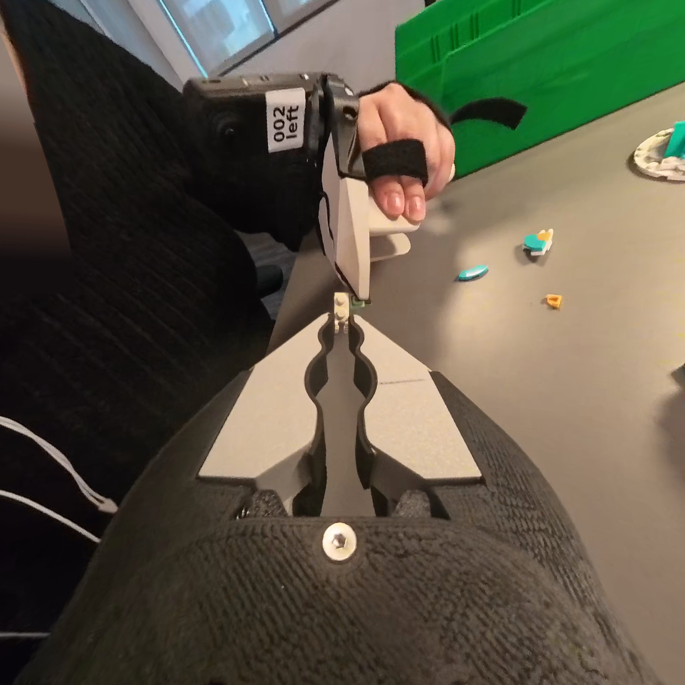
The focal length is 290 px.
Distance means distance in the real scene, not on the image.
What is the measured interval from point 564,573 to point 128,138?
13.48 inches

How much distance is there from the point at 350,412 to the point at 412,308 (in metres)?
0.095

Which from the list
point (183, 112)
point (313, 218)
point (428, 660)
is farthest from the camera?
point (313, 218)

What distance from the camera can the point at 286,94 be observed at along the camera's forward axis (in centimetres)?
19.6

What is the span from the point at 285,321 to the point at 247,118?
0.520ft

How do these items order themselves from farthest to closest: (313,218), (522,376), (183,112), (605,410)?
1. (313,218)
2. (183,112)
3. (522,376)
4. (605,410)

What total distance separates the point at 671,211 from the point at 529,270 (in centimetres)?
8.9

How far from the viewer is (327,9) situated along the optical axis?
78.96 inches

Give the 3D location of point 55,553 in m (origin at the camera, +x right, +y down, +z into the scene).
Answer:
(-0.160, 0.118, 0.161)

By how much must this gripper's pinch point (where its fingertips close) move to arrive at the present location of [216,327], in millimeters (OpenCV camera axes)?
(-105, 1, 87)

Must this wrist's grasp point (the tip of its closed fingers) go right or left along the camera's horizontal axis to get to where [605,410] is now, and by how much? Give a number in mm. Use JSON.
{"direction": "right", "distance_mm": 131}

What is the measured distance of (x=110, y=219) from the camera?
0.657ft

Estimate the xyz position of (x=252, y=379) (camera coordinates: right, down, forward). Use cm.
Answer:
(-2.9, 1.2, 9.2)

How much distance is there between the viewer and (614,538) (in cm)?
11.8

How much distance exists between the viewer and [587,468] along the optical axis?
134 mm

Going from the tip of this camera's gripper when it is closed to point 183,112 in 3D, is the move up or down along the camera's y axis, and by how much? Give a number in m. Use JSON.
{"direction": "up", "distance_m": 0.200}

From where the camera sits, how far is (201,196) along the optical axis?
0.286 metres

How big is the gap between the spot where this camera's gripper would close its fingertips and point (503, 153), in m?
0.270

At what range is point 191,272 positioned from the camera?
0.770 feet

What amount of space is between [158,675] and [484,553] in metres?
0.050

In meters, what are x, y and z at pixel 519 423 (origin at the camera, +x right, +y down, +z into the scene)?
(0.095, 0.043, 0.155)

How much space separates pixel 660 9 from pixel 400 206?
25.8 centimetres

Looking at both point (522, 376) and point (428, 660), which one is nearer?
point (428, 660)

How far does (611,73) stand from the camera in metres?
0.239

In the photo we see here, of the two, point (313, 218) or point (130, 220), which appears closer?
point (130, 220)

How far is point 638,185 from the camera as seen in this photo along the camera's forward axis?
0.208 meters
